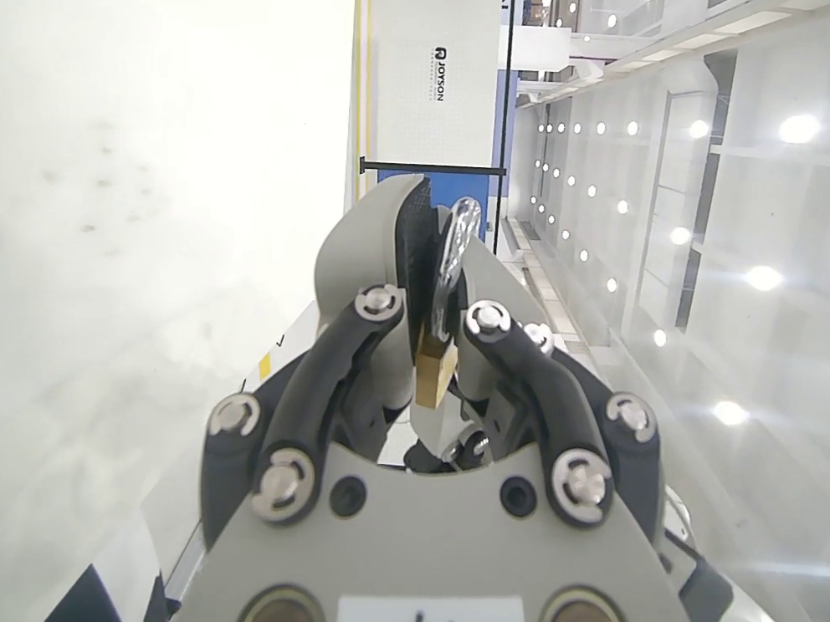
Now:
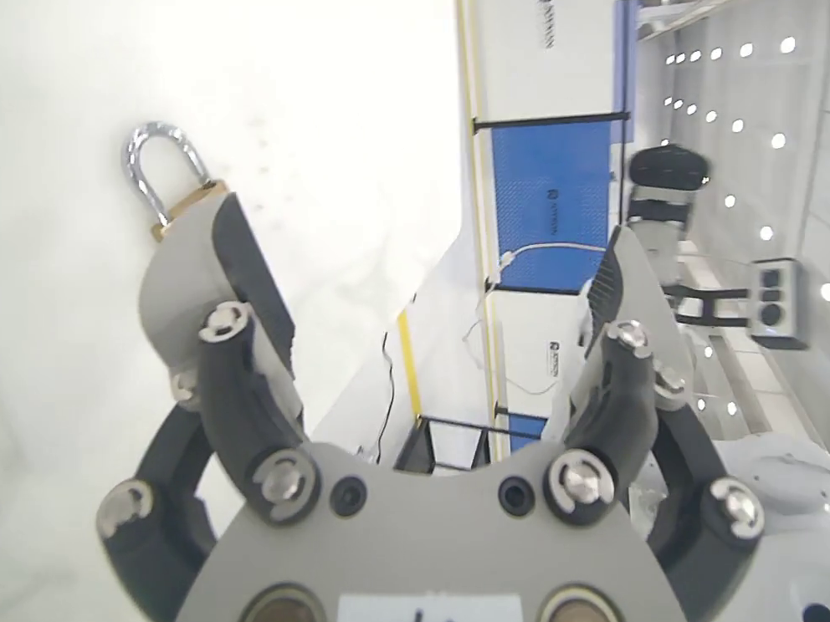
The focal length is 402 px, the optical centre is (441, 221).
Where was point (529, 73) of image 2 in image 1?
[418, 121]
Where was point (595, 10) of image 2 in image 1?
[481, 74]
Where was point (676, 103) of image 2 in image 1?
[544, 166]
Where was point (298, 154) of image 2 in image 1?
[152, 170]
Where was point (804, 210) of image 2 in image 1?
[641, 266]
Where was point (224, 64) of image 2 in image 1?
[69, 55]
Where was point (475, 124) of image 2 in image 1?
[363, 163]
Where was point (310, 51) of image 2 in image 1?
[184, 59]
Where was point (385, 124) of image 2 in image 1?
[264, 151]
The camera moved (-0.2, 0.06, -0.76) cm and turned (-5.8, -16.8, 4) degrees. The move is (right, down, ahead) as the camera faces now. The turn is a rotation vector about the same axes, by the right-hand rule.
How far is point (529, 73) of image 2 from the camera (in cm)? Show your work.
Match in image 1: (418, 121)
Lens distortion: small
Corrected for the turn = (418, 121) rotated by (5.8, 16.8, -4) degrees = (530, 71)
Shift in y = 71 - 73 = -2 px, too small to triangulate
Depth by eye ≈ 296.3 cm
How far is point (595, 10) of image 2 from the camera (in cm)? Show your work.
Match in image 1: (481, 74)
Lens distortion: small
Corrected for the turn = (481, 74) rotated by (5.8, 16.8, -4) degrees = (599, 5)
Shift in y = 5 - 10 = -5 px, too small to triangulate
Depth by eye ≈ 264.5 cm
